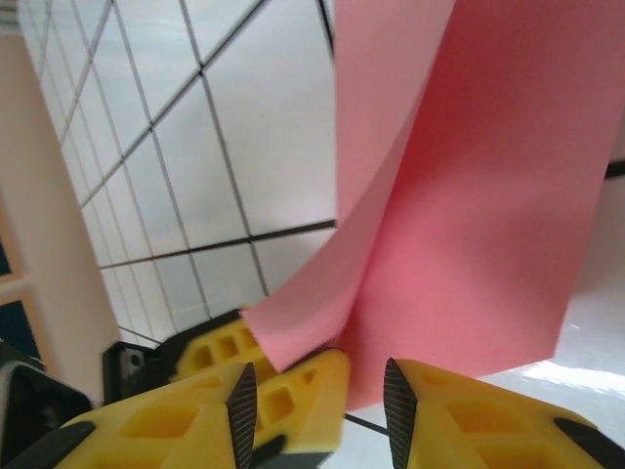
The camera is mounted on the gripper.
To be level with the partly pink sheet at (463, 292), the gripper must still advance four centimetres.
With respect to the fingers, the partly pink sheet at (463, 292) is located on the right.
